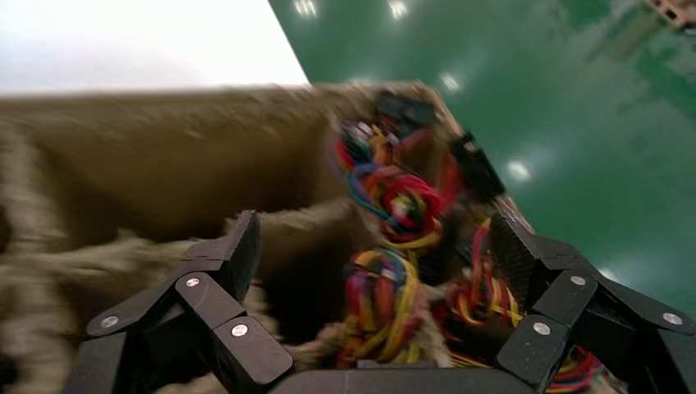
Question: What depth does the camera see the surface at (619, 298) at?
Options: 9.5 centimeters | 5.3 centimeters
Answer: 9.5 centimeters

